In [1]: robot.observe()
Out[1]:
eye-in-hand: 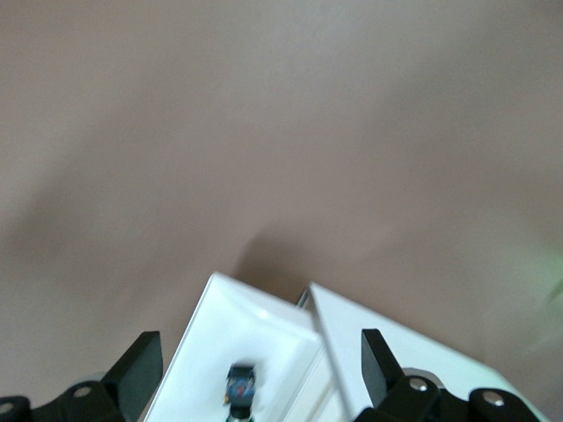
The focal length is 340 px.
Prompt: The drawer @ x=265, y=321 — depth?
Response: 44.1 cm

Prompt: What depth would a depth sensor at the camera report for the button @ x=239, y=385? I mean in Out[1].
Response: 42.8 cm

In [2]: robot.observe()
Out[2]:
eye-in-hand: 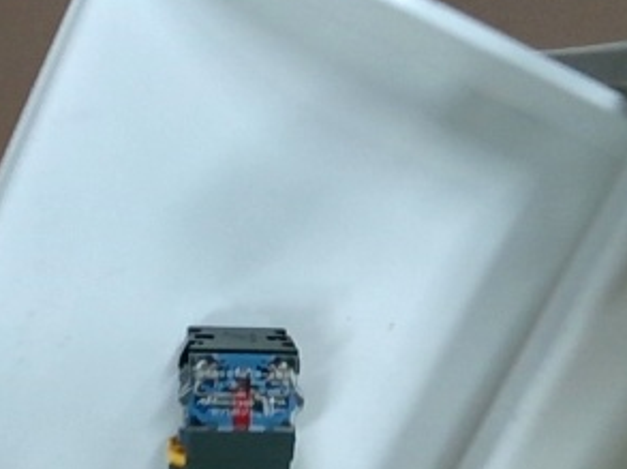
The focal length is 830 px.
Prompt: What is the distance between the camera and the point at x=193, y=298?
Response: 26.5 cm

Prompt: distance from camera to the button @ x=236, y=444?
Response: 24.5 cm

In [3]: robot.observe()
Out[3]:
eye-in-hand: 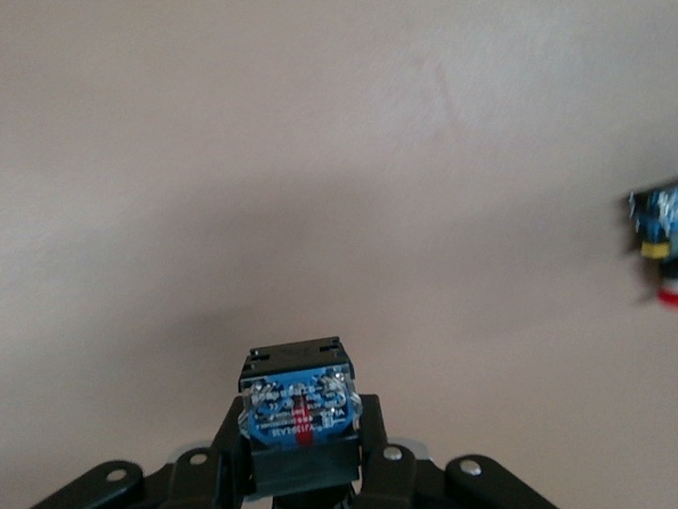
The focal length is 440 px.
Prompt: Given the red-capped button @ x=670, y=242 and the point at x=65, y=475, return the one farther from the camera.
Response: The point at x=65, y=475

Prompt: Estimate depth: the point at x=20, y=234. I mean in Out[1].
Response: 48.0 cm

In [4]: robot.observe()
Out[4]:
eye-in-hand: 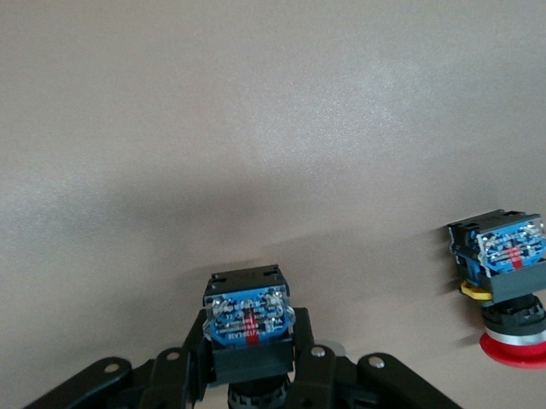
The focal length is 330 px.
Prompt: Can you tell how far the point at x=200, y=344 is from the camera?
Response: 12.7 cm

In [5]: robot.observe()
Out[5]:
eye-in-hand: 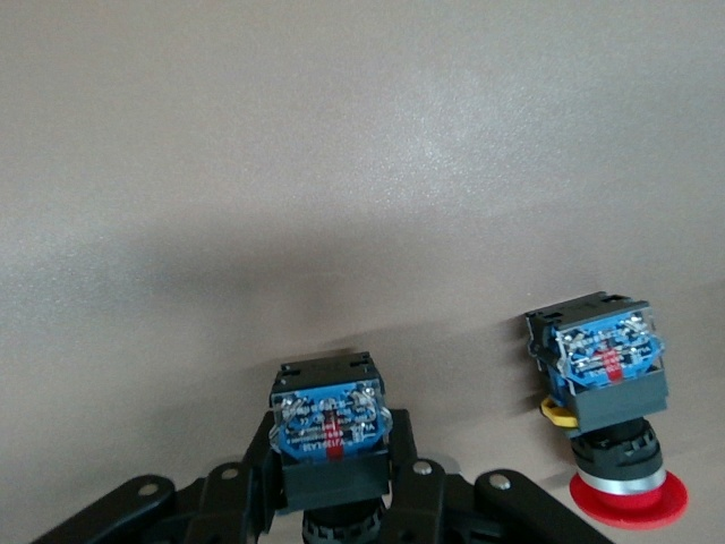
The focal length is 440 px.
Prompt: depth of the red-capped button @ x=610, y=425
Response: 15.0 cm

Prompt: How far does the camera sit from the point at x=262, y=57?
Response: 15.4 cm

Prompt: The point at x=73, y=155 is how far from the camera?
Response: 15.6 cm

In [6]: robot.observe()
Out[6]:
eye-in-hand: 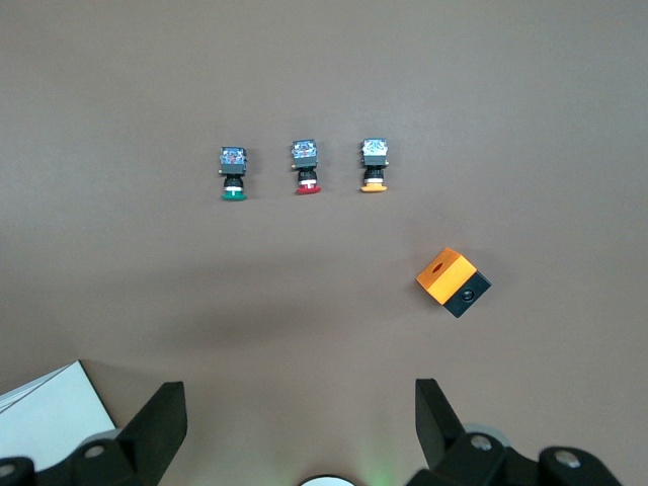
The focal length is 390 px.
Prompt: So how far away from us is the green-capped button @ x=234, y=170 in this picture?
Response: 58.8 cm

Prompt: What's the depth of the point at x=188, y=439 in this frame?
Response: 68.6 cm

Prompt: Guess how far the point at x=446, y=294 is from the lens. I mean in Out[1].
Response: 53.7 cm

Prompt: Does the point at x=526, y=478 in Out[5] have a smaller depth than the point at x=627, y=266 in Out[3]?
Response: Yep

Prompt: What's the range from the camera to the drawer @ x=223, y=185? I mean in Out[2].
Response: 26.0 cm

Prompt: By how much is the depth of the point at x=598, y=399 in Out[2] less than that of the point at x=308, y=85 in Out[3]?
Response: 4.7 cm

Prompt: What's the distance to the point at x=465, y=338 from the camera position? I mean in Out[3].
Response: 30.3 cm

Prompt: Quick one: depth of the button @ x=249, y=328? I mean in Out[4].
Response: 12.8 cm

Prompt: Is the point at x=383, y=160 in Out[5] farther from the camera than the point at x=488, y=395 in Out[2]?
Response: Nope

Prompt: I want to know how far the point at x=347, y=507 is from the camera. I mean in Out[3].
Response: 13.6 cm

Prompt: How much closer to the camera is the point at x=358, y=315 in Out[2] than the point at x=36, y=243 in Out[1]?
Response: 20.9 cm

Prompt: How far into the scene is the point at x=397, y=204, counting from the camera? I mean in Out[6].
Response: 62.2 cm

